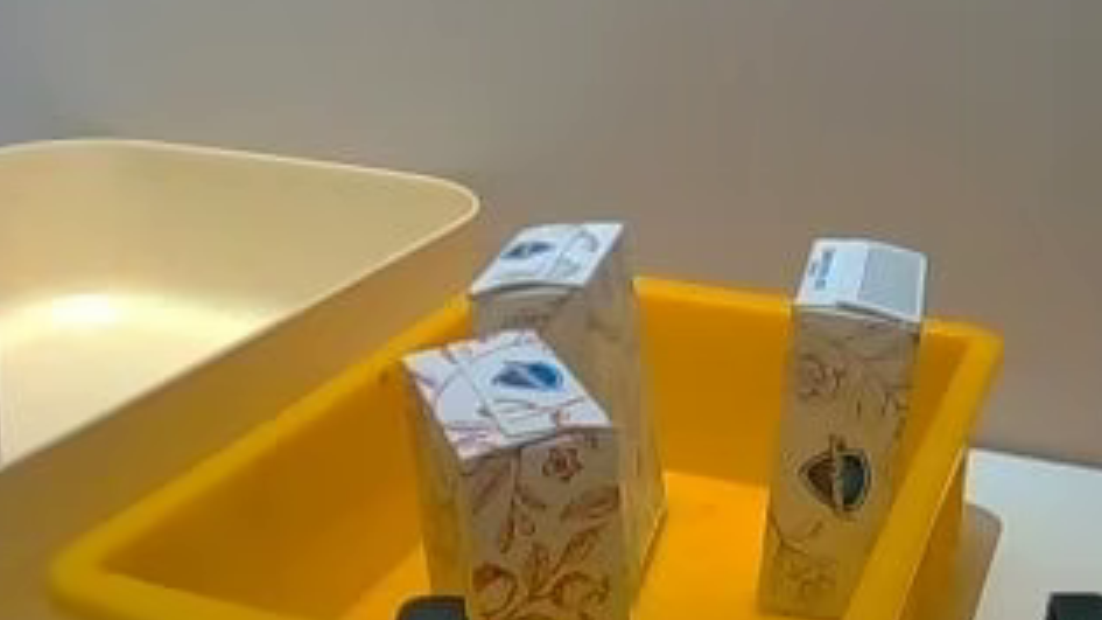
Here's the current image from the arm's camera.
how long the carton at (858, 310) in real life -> 11 centimetres
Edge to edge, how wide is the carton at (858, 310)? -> 3 centimetres
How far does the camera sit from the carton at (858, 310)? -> 37 centimetres
